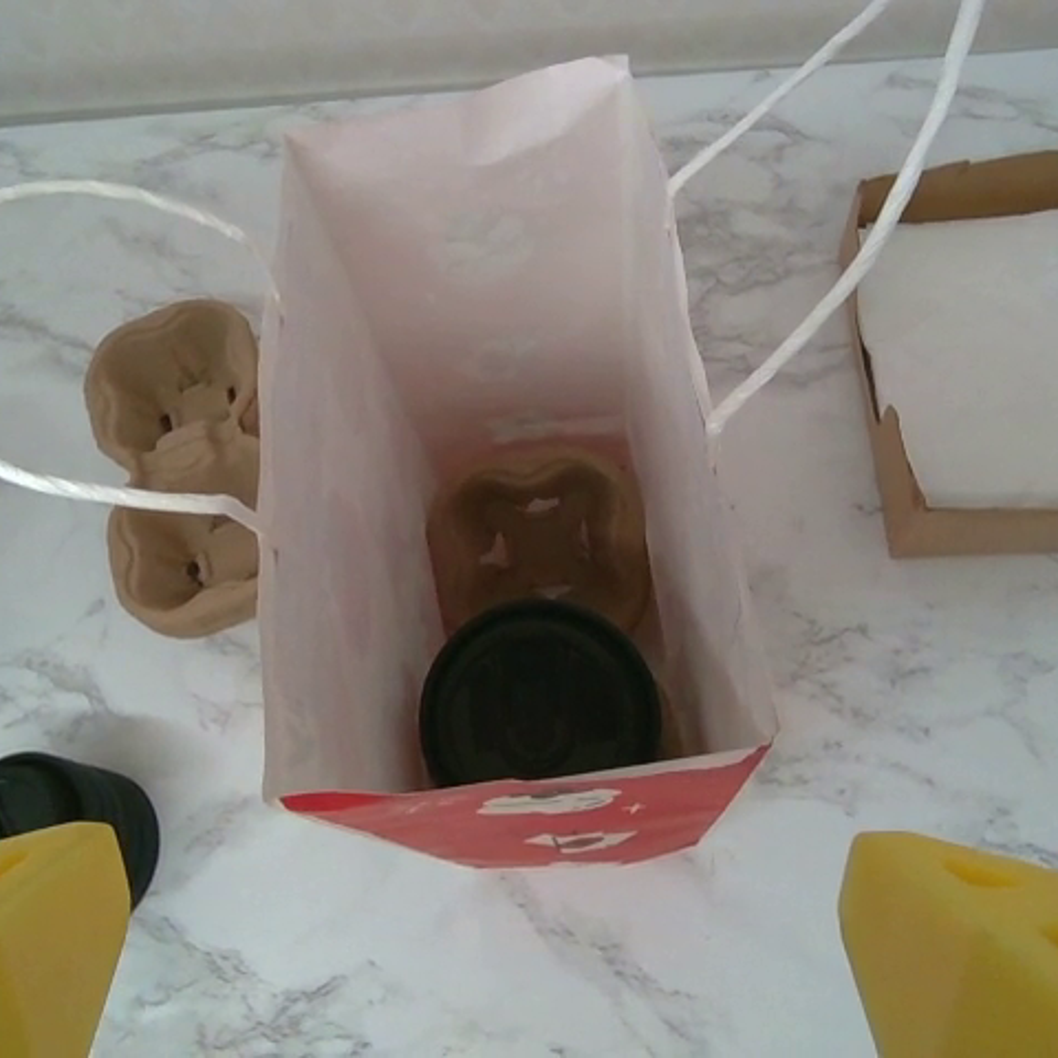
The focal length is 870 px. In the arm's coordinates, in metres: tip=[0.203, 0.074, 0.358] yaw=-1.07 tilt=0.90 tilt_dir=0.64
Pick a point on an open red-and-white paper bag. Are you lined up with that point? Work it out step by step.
Open red-and-white paper bag: pixel (479, 331)
Going straight down, the gripper lands at: (619, 942)
Offset right in the image ≈ -0.037 m
Offset up in the image ≈ 0.233 m
Image right, in the arm's axes = (cos(yaw), sin(yaw)) = (cos(-1.07), sin(-1.07)) = (0.480, -0.877)
Image up, in the arm's axes = (-sin(yaw), cos(yaw)) = (0.877, 0.480)
Move = offset right × image right + offset up × image up = -0.037 × (0.480, -0.877) + 0.233 × (0.877, 0.480) = (0.187, 0.144) m
Goal = tip + move = (0.203, 0.074) + (0.187, 0.144) = (0.390, 0.218) m
Distance to move = √(0.187² + 0.144²) = 0.236 m
Lined up (within 0.02 m)? 0.236 ≥ 0.02, so no
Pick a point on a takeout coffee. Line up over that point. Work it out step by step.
Takeout coffee: pixel (543, 695)
Going straight down, the gripper lands at: (619, 942)
Offset right in the image ≈ -0.016 m
Offset up in the image ≈ 0.078 m
Image right, in the arm's axes = (cos(yaw), sin(yaw)) = (cos(-1.07), sin(-1.07)) = (0.480, -0.877)
Image up, in the arm's axes = (-sin(yaw), cos(yaw)) = (0.877, 0.480)
Move = offset right × image right + offset up × image up = -0.016 × (0.480, -0.877) + 0.078 × (0.877, 0.480) = (0.061, 0.051) m
Goal = tip + move = (0.203, 0.074) + (0.061, 0.051) = (0.264, 0.125) m
Distance to move = √(0.061² + 0.051²) = 0.080 m
Lined up already (within 0.02 m)? 0.080 ≥ 0.02, so no
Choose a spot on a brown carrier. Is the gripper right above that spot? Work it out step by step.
Brown carrier: pixel (534, 532)
Going straight down, the gripper lands at: (619, 942)
Offset right in the image ≈ -0.031 m
Offset up in the image ≈ 0.202 m
Image right, in the arm's axes = (cos(yaw), sin(yaw)) = (cos(-1.07), sin(-1.07)) = (0.480, -0.877)
Image up, in the arm's axes = (-sin(yaw), cos(yaw)) = (0.877, 0.480)
Move = offset right × image right + offset up × image up = -0.031 × (0.480, -0.877) + 0.202 × (0.877, 0.480) = (0.162, 0.124) m
Goal = tip + move = (0.203, 0.074) + (0.162, 0.124) = (0.365, 0.198) m
Distance to move = √(0.162² + 0.124²) = 0.204 m
Lined up (within 0.02 m)? 0.204 ≥ 0.02, so no
